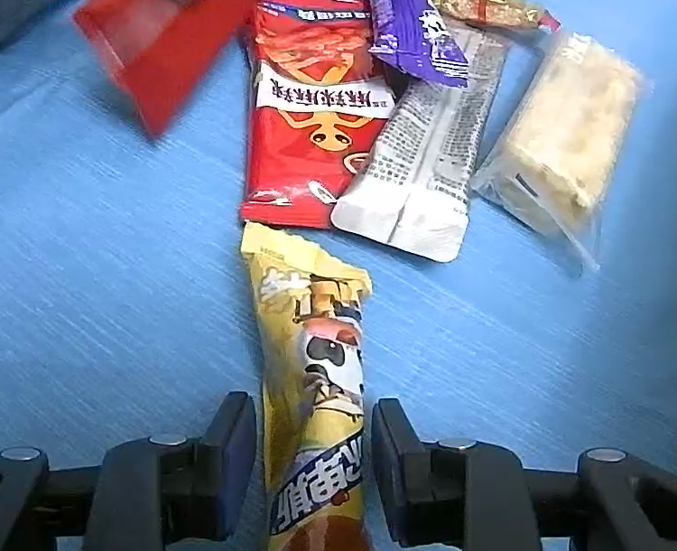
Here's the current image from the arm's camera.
Operator: I want to know how far the surface at (308, 213) is from the camera.
Options: 69.6 centimetres | 21.1 centimetres | 11.6 centimetres | 38.3 centimetres
Robot: 21.1 centimetres
Operator: I want to know how far the surface at (425, 328) is from the camera.
Options: 19.9 centimetres | 13.6 centimetres
Robot: 19.9 centimetres
Operator: I want to know how far the surface at (59, 150) is from the camera.
Options: 32.0 centimetres | 22.5 centimetres | 64.9 centimetres | 45.5 centimetres
Robot: 22.5 centimetres
Operator: I want to know how far the surface at (23, 190) is from the camera.
Options: 21.2 centimetres | 6.8 centimetres | 37.3 centimetres | 12.0 centimetres
Robot: 21.2 centimetres
Operator: I want to know how far the surface at (171, 266) is from the camera.
Options: 33.3 centimetres | 20.0 centimetres
Robot: 20.0 centimetres
Operator: I want to know how far the surface at (429, 489) is from the camera.
Options: 9.8 centimetres | 16.6 centimetres
Robot: 9.8 centimetres
